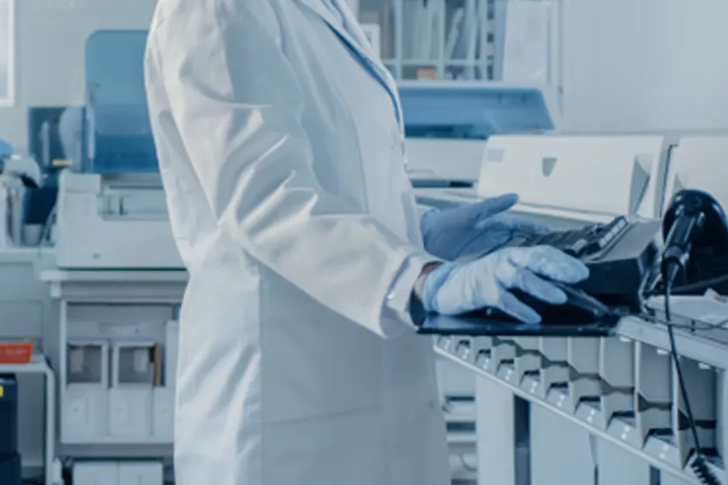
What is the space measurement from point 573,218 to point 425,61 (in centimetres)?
386

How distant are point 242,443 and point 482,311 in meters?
0.32

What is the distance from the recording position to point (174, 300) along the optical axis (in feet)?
14.9

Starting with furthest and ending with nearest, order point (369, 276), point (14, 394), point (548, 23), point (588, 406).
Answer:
point (548, 23) → point (14, 394) → point (588, 406) → point (369, 276)

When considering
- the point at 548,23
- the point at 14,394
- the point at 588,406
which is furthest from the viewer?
the point at 548,23

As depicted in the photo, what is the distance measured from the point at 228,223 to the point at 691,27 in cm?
519

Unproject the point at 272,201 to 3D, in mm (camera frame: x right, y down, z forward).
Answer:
(-83, -37, 1411)

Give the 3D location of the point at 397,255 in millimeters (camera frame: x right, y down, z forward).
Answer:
(30, 11, 1370)

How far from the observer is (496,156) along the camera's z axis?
2774 mm

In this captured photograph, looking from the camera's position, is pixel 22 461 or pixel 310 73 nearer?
pixel 310 73

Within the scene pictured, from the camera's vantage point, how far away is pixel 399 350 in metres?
1.58

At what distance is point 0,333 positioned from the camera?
4.86 m

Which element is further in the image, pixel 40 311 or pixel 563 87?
pixel 563 87

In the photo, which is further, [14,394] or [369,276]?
[14,394]

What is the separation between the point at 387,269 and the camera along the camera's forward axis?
1368 millimetres

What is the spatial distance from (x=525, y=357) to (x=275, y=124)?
0.75 meters

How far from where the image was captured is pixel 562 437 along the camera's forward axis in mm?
2549

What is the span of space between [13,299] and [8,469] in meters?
0.66

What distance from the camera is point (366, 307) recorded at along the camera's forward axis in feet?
4.55

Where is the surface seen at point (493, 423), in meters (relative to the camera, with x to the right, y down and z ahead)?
(0.24, 0.33, 2.93)

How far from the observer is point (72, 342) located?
4550 millimetres

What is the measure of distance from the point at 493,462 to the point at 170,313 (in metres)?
1.84

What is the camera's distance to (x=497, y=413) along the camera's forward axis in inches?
114
